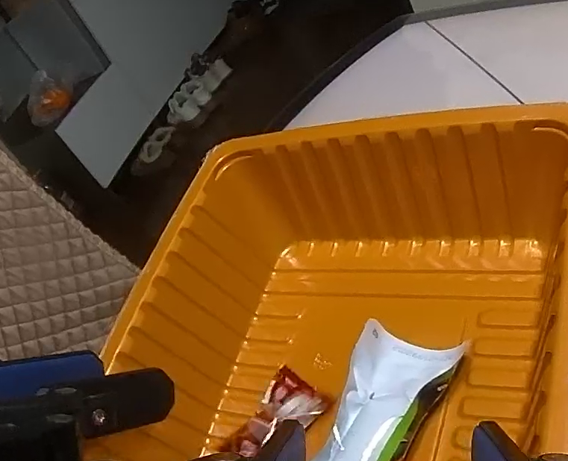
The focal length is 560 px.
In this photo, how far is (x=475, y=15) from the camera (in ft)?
1.479

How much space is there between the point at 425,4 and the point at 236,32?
1475 mm

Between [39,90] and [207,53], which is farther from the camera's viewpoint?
[207,53]

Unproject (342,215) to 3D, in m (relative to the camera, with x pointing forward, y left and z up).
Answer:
(0.313, -0.032, 0.009)

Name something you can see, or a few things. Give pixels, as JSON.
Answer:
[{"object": "small red-brown candy", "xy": [282, 407]}]

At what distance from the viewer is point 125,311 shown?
0.271 metres

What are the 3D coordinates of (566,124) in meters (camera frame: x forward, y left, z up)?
(0.217, -0.120, 0.049)

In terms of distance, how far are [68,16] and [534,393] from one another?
2.155 meters

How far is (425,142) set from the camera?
262mm

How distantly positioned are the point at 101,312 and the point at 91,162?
4.144 feet

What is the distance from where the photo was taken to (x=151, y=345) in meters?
0.269

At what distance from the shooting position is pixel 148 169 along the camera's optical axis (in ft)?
7.014

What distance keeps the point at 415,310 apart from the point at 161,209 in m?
1.779

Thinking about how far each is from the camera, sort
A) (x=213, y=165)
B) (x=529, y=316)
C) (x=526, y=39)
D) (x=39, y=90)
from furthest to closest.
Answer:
(x=39, y=90) → (x=526, y=39) → (x=213, y=165) → (x=529, y=316)

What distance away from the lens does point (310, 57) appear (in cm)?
222.1

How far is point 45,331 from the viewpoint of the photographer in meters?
0.828

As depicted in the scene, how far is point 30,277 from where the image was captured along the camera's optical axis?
81.8 cm

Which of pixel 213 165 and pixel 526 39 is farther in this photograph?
pixel 526 39
